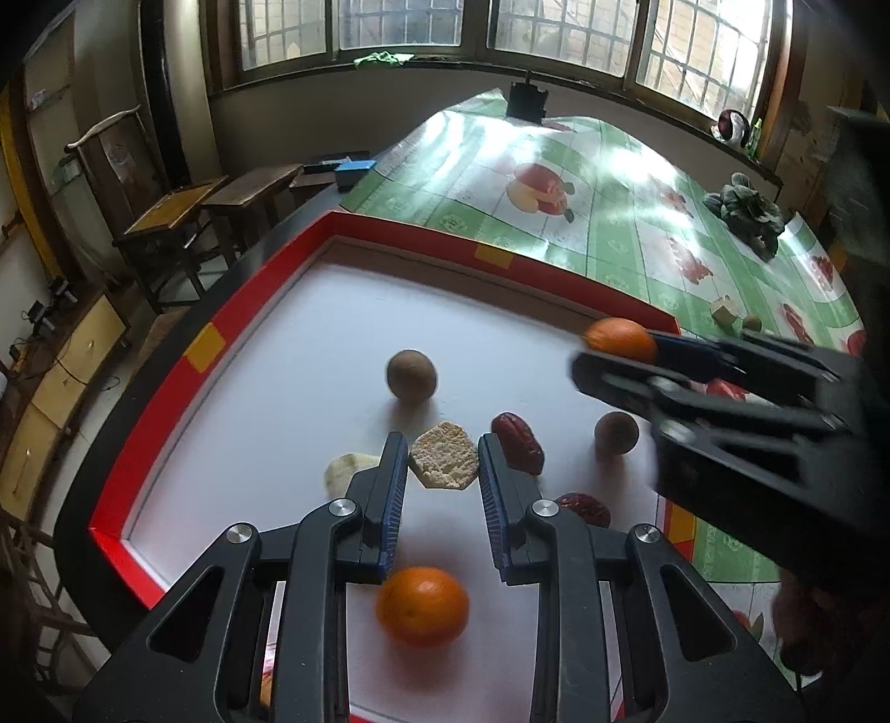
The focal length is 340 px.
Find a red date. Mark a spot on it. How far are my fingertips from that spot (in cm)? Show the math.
Where the fingertips would meet: pixel (440, 452), depth ≈ 13.1 cm
Red date: pixel (523, 452), depth ≈ 14.4 cm
Ahead = object depth - fingertip depth = 14.4 - 13.1 = 1.3 cm
Right of the fingertips ≈ 3.6 cm
Down from the fingertips ≈ 0.4 cm
Distance = √(ahead² + right² + down²) = √(1.3² + 3.6² + 0.4²) = 3.8 cm
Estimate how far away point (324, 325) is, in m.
0.197
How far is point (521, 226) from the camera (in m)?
0.290
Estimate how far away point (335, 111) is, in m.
1.143
